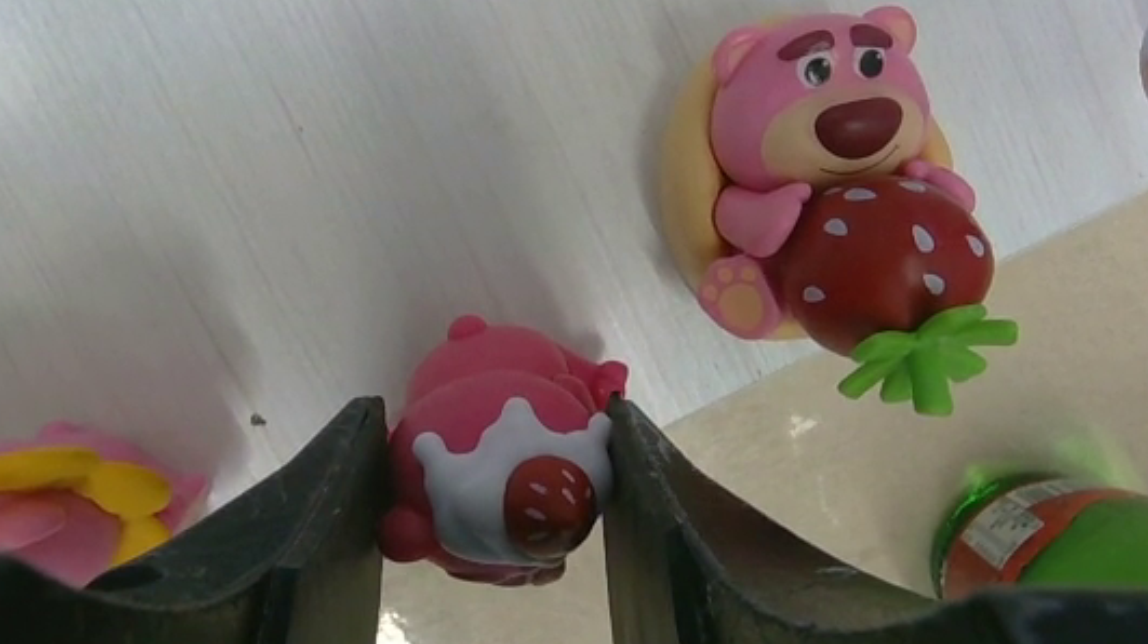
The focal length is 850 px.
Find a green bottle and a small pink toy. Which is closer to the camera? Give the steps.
Green bottle: at (1025, 530), depth ≈ 22.2 cm
Small pink toy: at (500, 437), depth ≈ 12.1 cm
Depths: 12.1 < 22.2
Closer to the camera: small pink toy
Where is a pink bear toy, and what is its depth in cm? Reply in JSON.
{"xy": [822, 104], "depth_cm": 13.8}
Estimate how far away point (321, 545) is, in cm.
8.1
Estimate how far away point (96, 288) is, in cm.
16.9
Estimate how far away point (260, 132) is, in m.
0.166
